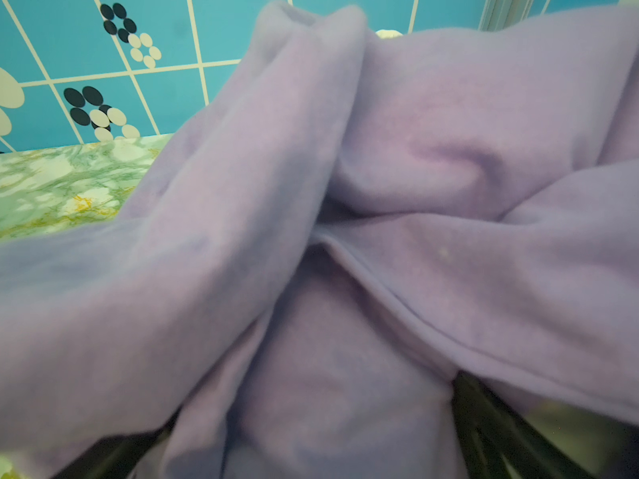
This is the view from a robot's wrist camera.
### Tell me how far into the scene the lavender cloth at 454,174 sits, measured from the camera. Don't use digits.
seventy-eight millimetres

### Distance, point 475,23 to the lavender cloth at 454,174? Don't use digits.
four hundred twenty millimetres

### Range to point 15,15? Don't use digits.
three hundred ten millimetres

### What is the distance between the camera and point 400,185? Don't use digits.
seventy-nine millimetres

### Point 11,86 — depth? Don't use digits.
three hundred fifty-five millimetres

